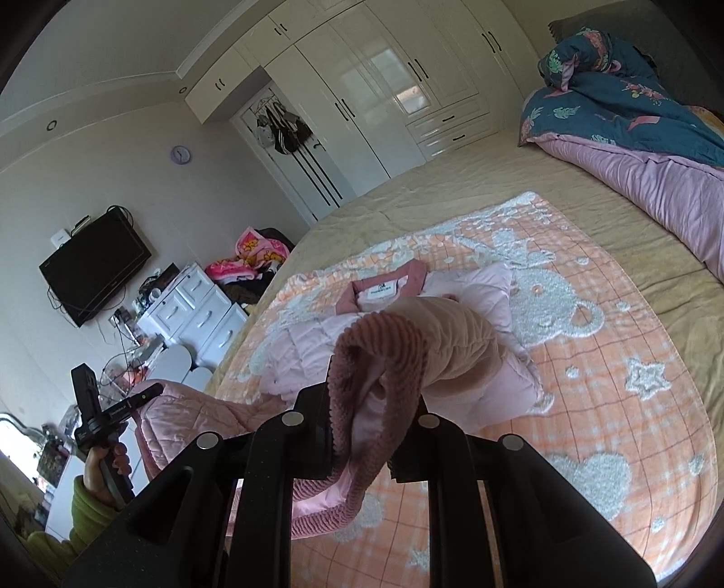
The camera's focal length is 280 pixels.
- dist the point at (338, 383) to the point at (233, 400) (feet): 2.4
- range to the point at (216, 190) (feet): 7.8
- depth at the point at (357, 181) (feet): 8.6
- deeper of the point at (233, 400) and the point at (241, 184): point at (241, 184)
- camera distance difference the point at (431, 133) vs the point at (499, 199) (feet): 4.8
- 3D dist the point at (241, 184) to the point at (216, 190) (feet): 1.4
